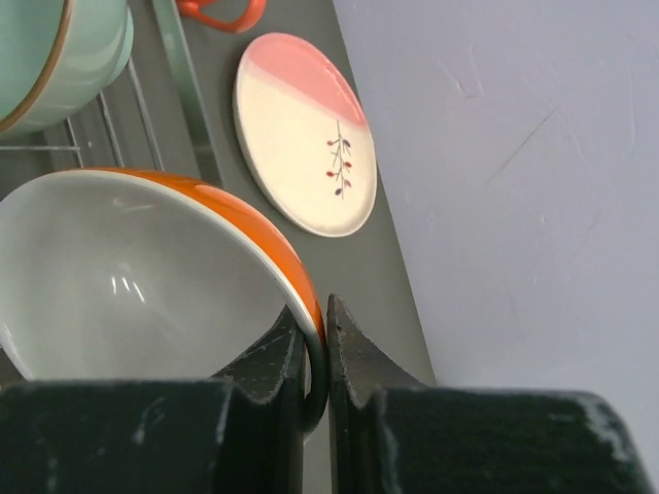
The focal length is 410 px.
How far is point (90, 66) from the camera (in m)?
0.15
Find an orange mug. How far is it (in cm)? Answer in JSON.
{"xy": [241, 25], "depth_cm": 27.7}
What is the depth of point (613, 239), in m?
0.42
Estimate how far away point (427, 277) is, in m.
0.55
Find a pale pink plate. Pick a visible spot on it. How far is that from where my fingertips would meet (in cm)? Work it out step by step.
Where the fingertips would meet: pixel (319, 305), depth ≈ 14.9 cm
Pale pink plate: pixel (305, 136), depth ≈ 40.7 cm
Ahead = object depth − fingertip depth = 40.7 − 14.9 = 25.8 cm
Right of the fingertips ≈ -2.1 cm
Down from the fingertips ≈ -13.5 cm
Distance = √(ahead² + right² + down²) = √(25.8² + (-2.1)² + (-13.5)²) = 29.2 cm
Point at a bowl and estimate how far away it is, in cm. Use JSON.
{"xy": [140, 275], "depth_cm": 15.8}
